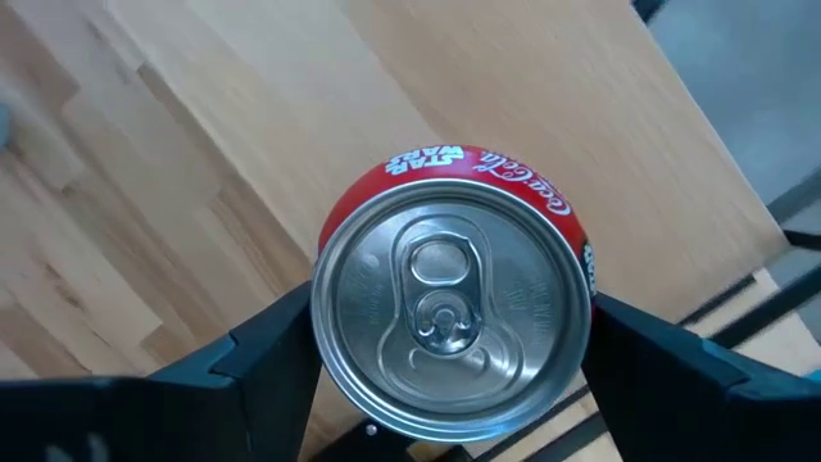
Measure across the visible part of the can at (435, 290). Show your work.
Physical size ≈ 5.5 cm
Edges: (315, 274), (590, 312)
Size in the image = √((590 - 315)² + (312 - 274)²) = 278 px
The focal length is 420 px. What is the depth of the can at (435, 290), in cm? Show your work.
Distance = focal length × physical size / size in the image = 420 × 5.5 / 278 = 8.3 cm
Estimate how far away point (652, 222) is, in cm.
20.4
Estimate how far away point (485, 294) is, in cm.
8.2
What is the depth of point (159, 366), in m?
0.38
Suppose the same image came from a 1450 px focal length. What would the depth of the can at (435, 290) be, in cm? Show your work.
Distance = focal length × physical size / size in the image = 1450 × 5.5 / 278 = 28.7 cm
